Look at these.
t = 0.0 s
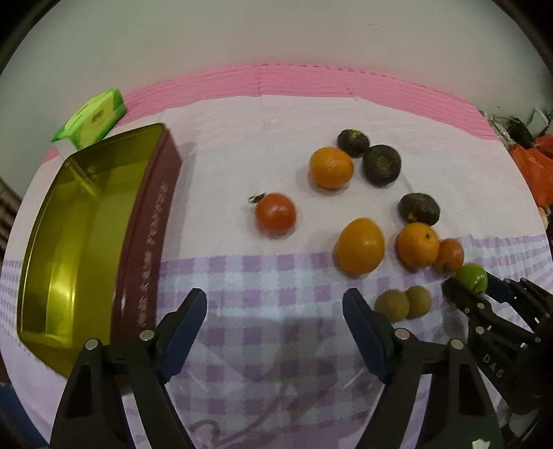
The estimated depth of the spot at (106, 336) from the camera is 4.9 inches.
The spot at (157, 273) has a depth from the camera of 5.8 inches.
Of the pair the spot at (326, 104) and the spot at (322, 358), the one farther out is the spot at (326, 104).
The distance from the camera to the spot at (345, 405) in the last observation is 4.2 inches.
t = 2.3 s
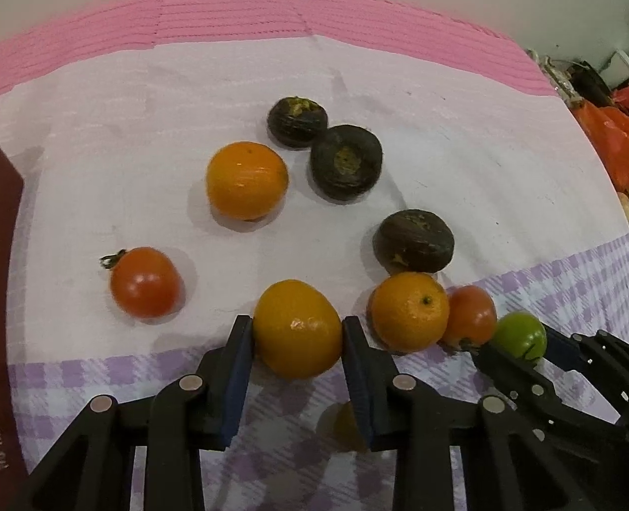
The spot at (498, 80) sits 12.4 inches from the camera.
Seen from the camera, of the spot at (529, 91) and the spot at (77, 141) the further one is the spot at (529, 91).
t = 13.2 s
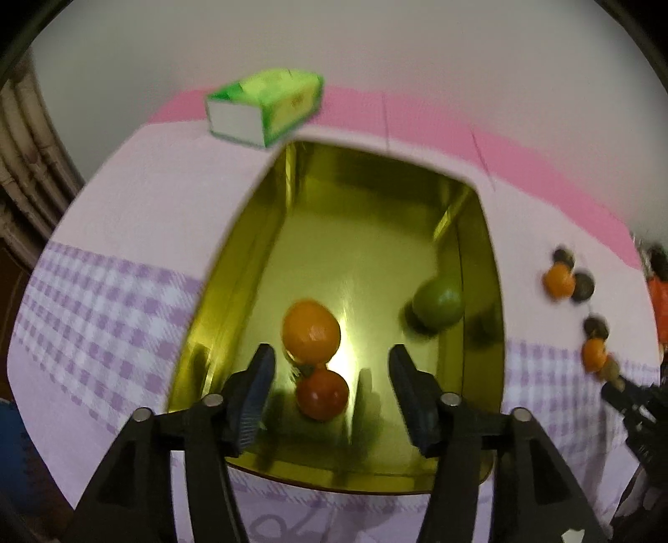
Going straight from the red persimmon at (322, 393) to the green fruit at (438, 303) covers 3.6 inches.
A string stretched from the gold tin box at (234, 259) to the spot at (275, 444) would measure 4.7 inches.
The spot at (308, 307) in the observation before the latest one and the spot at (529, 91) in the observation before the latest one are 19.3 inches apart.
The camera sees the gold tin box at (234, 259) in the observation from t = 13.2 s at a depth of 6.1 inches.
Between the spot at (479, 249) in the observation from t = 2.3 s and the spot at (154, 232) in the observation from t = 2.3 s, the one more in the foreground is the spot at (154, 232) in the observation from t = 2.3 s.
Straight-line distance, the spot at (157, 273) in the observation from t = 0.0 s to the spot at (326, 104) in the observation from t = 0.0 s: 11.6 inches.
